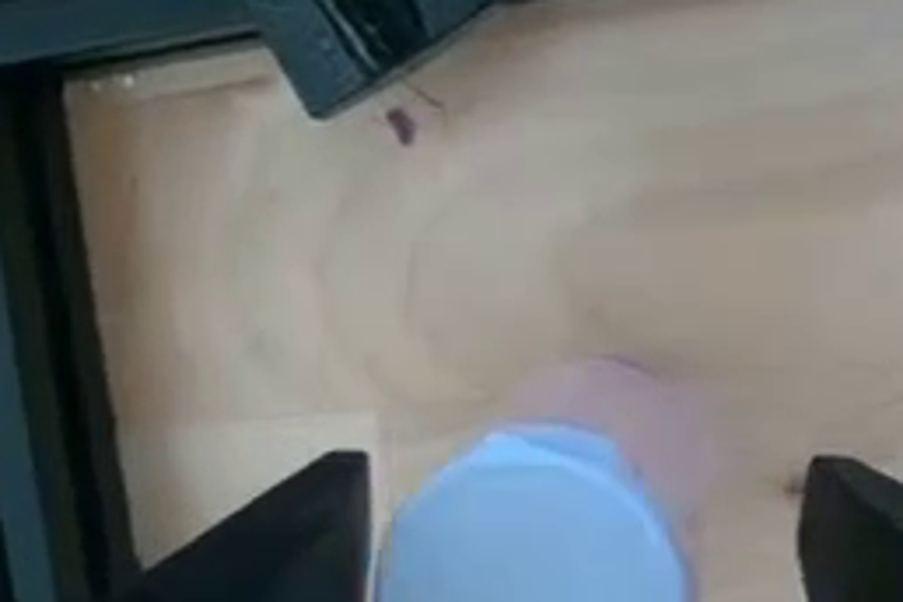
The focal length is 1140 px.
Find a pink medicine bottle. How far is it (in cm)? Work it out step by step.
Position in the image: (547, 572)
Edge pixels: (394, 532), (692, 572)
Size in pixels = √((692 − 394)² + (572 − 532)²) = 301 px
Actual size ≈ 2.5 cm
Depth = focal length × actual size / size in pixels = 1140 × 2.5 / 301 = 9.5 cm
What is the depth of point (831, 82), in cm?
13.8
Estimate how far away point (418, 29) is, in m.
0.12
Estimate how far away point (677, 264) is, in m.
0.14
